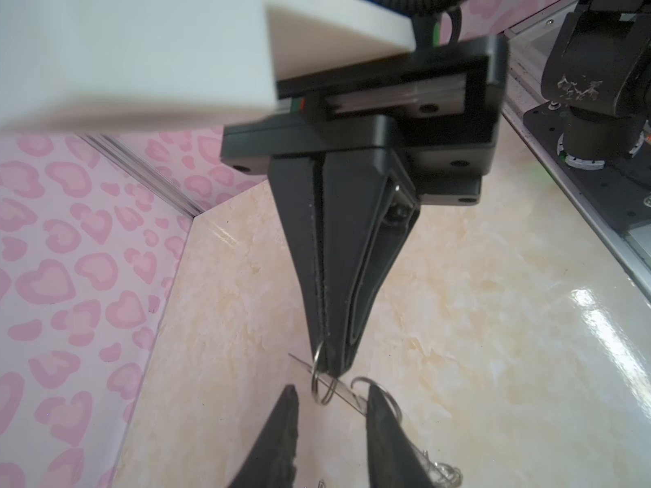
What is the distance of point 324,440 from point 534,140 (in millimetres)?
444

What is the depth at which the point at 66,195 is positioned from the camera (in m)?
0.53

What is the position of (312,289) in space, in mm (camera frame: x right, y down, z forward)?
(-5, 16, 100)

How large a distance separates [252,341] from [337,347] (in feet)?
1.20

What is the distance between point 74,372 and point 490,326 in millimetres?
625

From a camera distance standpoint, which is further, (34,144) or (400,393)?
(34,144)

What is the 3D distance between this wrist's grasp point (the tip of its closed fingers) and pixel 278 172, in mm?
77

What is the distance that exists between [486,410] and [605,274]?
0.17 meters

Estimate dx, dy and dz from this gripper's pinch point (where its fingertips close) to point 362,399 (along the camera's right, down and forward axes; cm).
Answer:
(4.1, 11.2, 21.1)

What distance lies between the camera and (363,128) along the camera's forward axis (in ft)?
0.27

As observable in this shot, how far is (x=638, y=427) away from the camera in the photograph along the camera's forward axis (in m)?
0.20

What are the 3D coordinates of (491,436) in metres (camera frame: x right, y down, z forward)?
(0.149, 0.161, 0.242)

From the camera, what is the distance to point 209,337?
0.48 metres

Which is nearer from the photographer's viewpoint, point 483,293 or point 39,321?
point 483,293

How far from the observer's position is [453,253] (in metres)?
0.34

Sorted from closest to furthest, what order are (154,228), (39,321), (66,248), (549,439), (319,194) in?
1. (319,194)
2. (549,439)
3. (39,321)
4. (66,248)
5. (154,228)

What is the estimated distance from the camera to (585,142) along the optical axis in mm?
283

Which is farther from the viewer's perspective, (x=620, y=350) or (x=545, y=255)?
(x=545, y=255)

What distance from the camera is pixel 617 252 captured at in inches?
10.32

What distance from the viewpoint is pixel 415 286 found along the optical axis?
0.35 metres

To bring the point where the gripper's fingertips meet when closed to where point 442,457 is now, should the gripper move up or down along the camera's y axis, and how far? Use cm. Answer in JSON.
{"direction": "down", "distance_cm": 13.4}

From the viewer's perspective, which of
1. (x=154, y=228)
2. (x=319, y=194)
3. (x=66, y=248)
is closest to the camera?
(x=319, y=194)

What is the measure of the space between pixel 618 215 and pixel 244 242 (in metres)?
0.56

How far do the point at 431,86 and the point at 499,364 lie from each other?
27.8cm

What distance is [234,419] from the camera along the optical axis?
1.241 feet

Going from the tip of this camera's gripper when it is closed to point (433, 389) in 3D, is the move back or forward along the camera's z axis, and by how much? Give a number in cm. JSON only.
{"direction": "forward", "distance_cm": 18.7}

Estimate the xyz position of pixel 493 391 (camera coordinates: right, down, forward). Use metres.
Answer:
(0.160, 0.131, 0.257)
